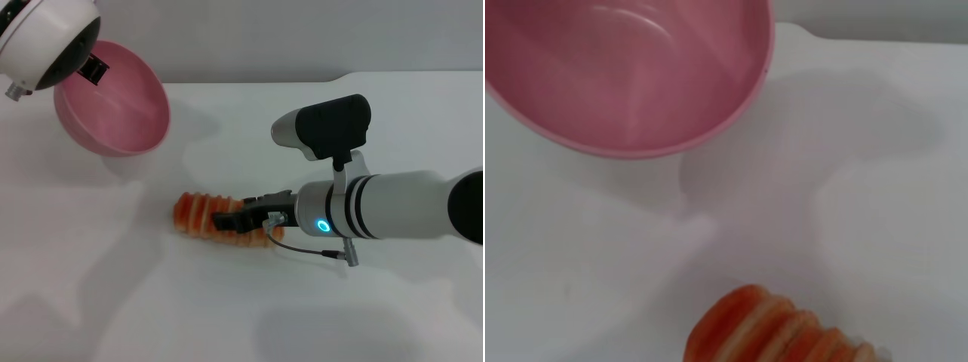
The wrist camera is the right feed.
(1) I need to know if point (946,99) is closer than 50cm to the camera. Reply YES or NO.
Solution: YES
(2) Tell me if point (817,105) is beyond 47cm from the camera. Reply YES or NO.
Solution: NO
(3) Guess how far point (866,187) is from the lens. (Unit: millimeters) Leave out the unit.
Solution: 309
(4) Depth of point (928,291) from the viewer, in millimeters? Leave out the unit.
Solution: 262
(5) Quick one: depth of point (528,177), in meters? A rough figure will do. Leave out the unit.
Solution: 0.37
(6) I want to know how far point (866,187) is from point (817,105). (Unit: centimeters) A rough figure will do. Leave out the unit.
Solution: 8
